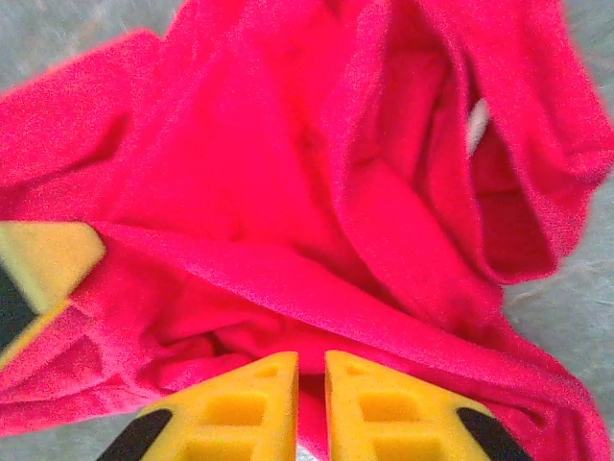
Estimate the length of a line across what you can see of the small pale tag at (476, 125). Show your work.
Actual size ~ 2.1 cm
Opposite edges: (468, 151), (484, 101)
Size in the image = sqrt((484 - 468)**2 + (151 - 101)**2) = 52 px
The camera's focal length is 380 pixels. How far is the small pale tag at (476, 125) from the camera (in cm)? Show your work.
Distance = focal length * actual size / size in the image = 380 * 2.1 / 52 = 15.3 cm
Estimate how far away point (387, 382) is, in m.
0.07
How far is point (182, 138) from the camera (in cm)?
17.4
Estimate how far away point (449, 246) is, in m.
0.15
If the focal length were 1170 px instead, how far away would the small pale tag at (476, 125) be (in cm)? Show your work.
Distance = focal length * actual size / size in the image = 1170 * 2.1 / 52 = 47.2 cm
